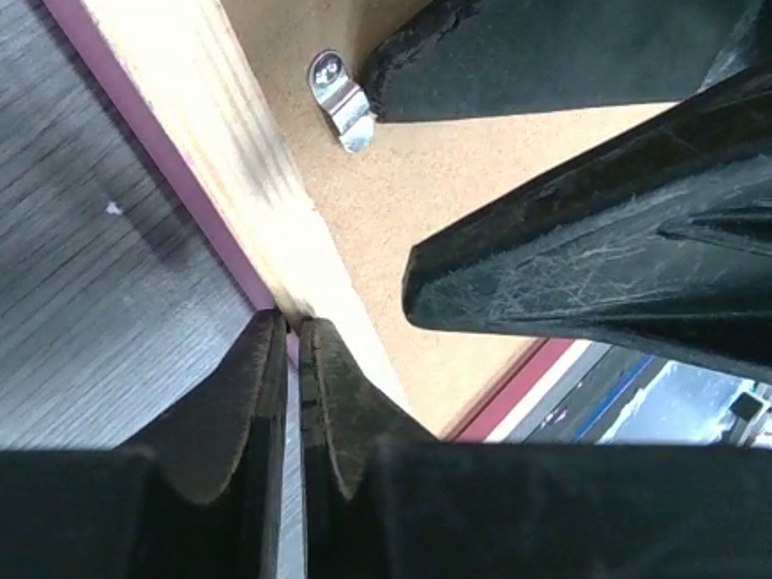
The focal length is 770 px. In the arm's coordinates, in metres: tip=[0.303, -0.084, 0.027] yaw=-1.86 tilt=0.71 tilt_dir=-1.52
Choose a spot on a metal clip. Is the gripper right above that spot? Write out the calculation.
Metal clip: pixel (334, 87)
Where the gripper would land: (247, 290)
Gap right in the image ≈ 0.023 m
Gap up in the image ≈ 0.038 m
Image right, in the arm's axes = (cos(yaw), sin(yaw)) = (cos(-1.86), sin(-1.86)) = (-0.285, -0.958)
Image up, in the arm's axes = (-sin(yaw), cos(yaw)) = (0.958, -0.285)
Move = gap right × image right + gap up × image up = 0.023 × (-0.285, -0.958) + 0.038 × (0.958, -0.285) = (0.030, -0.033) m
Target = tip + move = (0.303, -0.084) + (0.030, -0.033) = (0.333, -0.117) m
Length of the move = √(0.030² + (-0.033)²) = 0.045 m
Lined up (within 0.02 m)? 0.045 ≥ 0.02, so no
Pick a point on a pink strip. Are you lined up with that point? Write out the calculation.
Pink strip: pixel (177, 175)
Where the gripper would land: (247, 290)
Gap right in the image ≈ -0.014 m
Gap up in the image ≈ 0.034 m
Image right, in the arm's axes = (cos(yaw), sin(yaw)) = (cos(-1.86), sin(-1.86)) = (-0.285, -0.958)
Image up, in the arm's axes = (-sin(yaw), cos(yaw)) = (0.958, -0.285)
Move = gap right × image right + gap up × image up = -0.014 × (-0.285, -0.958) + 0.034 × (0.958, -0.285) = (0.037, 0.004) m
Target = tip + move = (0.303, -0.084) + (0.037, 0.004) = (0.340, -0.080) m
Length of the move = √(0.037² + 0.004²) = 0.037 m
Lined up (within 0.02 m)? 0.037 ≥ 0.02, so no
